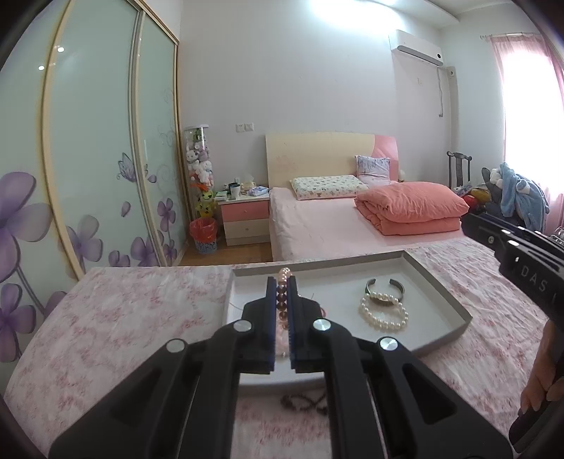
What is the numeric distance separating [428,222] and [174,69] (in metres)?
2.590

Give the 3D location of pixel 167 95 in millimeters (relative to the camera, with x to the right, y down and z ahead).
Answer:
(-1063, -1264, 1537)

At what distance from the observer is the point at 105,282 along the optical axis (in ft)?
1.159

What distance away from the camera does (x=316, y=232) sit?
125.5 cm

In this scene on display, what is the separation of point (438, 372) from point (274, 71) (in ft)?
7.899

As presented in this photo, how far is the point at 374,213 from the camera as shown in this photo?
4.430 feet

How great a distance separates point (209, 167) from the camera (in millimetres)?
1941

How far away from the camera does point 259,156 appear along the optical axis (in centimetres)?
210.9

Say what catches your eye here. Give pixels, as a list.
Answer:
- dark open cuff (384, 290)

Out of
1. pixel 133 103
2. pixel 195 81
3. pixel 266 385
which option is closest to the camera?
pixel 266 385

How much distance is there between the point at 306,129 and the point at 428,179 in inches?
70.83

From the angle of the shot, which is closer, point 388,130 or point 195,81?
point 195,81

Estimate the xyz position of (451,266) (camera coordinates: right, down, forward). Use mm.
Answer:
(362, 77, 353)

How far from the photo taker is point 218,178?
2.143 meters

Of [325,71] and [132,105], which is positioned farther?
[325,71]

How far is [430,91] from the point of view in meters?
1.910

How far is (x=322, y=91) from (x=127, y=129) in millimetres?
1837

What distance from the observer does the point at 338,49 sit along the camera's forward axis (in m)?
1.691
